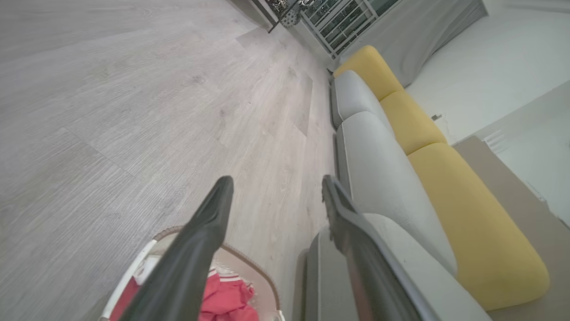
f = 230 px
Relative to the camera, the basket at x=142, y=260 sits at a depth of 0.3m.
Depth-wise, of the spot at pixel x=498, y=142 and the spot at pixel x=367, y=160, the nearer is the spot at pixel x=367, y=160.
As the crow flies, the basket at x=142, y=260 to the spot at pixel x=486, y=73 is 3.5m.
